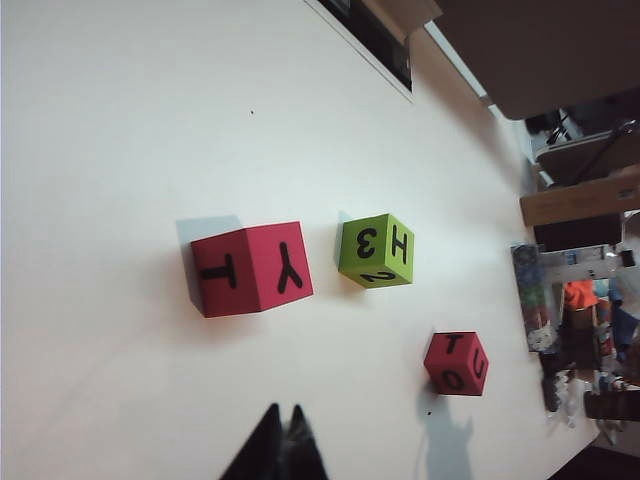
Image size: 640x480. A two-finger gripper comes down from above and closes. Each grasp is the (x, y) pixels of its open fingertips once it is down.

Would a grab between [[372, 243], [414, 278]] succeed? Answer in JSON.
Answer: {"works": false, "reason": "finger_hits_object"}

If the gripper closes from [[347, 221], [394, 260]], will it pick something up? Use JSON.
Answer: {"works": true}

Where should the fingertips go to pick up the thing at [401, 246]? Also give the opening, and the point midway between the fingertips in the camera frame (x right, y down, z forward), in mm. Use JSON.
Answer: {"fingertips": [[360, 288], [363, 208]], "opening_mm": 78, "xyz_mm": [31, 5, 415]}

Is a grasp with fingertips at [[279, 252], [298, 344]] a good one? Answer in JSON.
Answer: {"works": false, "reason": "finger_hits_object"}

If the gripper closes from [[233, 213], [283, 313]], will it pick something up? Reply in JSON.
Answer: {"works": true}

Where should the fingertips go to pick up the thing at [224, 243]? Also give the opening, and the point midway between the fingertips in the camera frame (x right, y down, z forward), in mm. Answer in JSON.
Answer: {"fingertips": [[224, 216], [269, 321]], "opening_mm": 76, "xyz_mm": [-53, 19, 295]}

